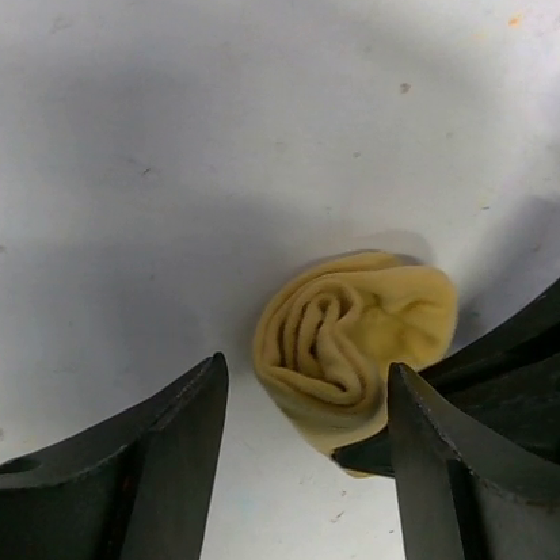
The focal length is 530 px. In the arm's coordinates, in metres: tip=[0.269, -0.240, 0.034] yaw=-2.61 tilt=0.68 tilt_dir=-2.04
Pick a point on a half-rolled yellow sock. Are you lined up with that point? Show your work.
Half-rolled yellow sock: pixel (361, 312)
Where the gripper would land if lowered vertically: (278, 344)
Offset right in the image ≈ 0.026 m
Offset up in the image ≈ 0.006 m
Image right, in the arm's axes = (cos(yaw), sin(yaw)) = (cos(-2.61), sin(-2.61)) = (-0.862, -0.507)
Image up, in the arm's axes = (-sin(yaw), cos(yaw)) = (0.507, -0.862)
Move = offset right * image right + offset up * image up = 0.026 * (-0.862, -0.507) + 0.006 * (0.507, -0.862) = (-0.019, -0.018) m
Goal = tip + move = (0.269, -0.240) + (-0.019, -0.018) = (0.250, -0.258) m
Distance to move = sqrt((-0.019)^2 + (-0.018)^2) = 0.026 m
Lined up (within 0.02 m)? 0.026 >= 0.02, so no
